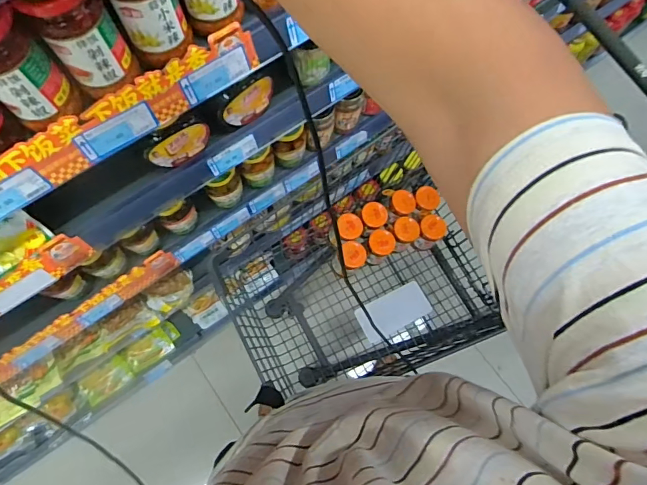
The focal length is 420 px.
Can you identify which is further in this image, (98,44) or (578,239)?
(98,44)

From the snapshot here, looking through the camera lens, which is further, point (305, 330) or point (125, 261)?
point (305, 330)

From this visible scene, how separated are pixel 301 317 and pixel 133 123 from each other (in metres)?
0.669

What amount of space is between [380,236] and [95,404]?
3.115 feet

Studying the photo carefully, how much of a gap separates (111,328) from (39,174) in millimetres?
616

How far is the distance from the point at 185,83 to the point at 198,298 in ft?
2.879

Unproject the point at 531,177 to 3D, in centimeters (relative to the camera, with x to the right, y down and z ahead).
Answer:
(8.8, -2.8, 18.2)

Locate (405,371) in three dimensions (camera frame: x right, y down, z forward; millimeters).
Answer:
(142, 225, 741)

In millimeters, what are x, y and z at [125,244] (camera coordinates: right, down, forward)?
(-346, 4, 733)

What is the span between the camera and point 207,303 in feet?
4.151

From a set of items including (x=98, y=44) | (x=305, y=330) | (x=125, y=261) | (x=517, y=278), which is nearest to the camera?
(x=517, y=278)

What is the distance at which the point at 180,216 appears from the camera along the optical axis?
734 millimetres

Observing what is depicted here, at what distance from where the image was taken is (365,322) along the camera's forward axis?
1.034 m

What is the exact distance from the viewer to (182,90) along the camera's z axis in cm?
47.6

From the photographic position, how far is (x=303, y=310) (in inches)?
41.48

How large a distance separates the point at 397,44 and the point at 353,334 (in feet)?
2.891

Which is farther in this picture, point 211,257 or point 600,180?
point 211,257

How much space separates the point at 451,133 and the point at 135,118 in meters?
0.373

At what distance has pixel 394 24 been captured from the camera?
7.72 inches

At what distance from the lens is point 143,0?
382 mm

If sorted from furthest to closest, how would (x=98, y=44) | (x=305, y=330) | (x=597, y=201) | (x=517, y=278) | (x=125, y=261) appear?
1. (x=305, y=330)
2. (x=125, y=261)
3. (x=98, y=44)
4. (x=517, y=278)
5. (x=597, y=201)

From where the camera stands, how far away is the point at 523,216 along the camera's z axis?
0.603ft

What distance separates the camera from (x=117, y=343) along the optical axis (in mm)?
973
